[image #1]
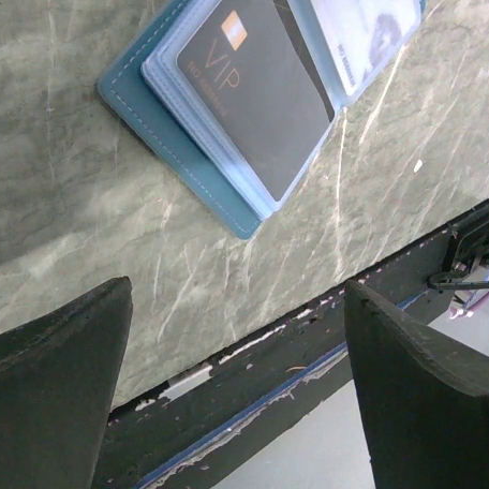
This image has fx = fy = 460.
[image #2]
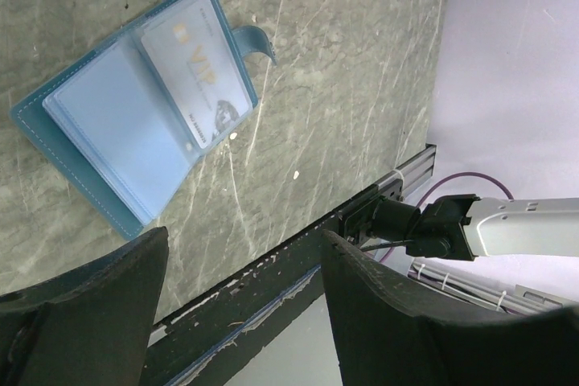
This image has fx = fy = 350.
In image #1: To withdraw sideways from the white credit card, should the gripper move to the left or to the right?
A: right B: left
B
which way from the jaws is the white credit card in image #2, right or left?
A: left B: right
A
